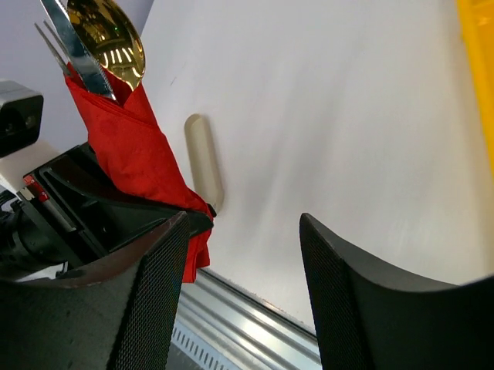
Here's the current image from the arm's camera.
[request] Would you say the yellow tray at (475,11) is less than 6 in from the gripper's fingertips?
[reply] Nope
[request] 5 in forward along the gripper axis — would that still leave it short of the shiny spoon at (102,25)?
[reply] Nope
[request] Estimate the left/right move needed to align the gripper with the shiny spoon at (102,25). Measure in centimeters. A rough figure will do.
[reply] 8 cm left
